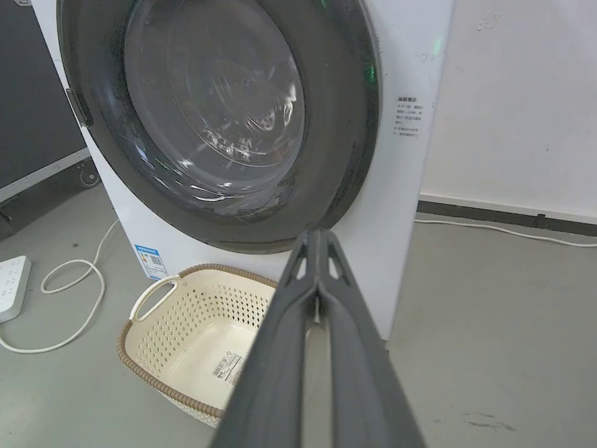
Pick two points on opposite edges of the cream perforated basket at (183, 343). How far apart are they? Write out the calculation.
Actual size ≈ 25.6 cm
Edges: (162, 393), (218, 264)
Size in pixels = √((218 - 162)² + (393 - 264)²) = 141 px
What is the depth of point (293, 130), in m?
0.43
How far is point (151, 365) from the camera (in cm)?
55.6
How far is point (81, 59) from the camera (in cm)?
43.7
